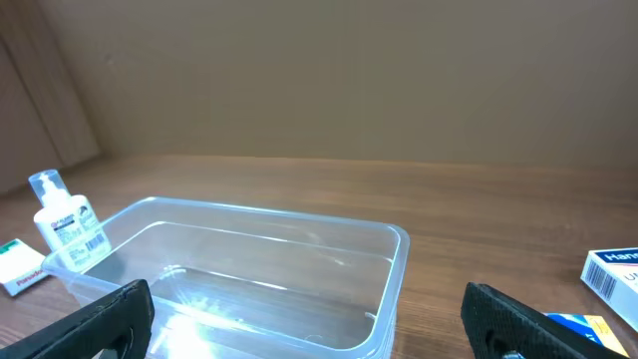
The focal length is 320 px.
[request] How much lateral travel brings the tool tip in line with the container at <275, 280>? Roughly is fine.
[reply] 5 cm left.
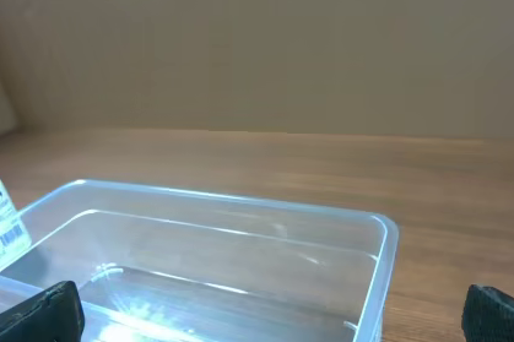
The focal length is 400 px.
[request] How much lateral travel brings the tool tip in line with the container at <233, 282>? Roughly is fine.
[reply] 5 cm left.
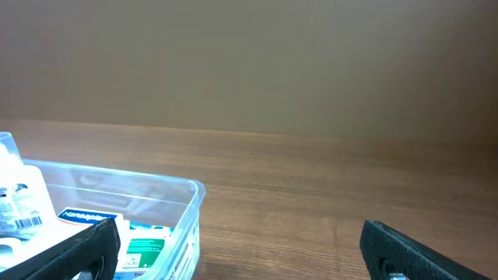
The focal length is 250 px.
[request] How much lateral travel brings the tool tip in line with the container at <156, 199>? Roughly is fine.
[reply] 11 cm left.
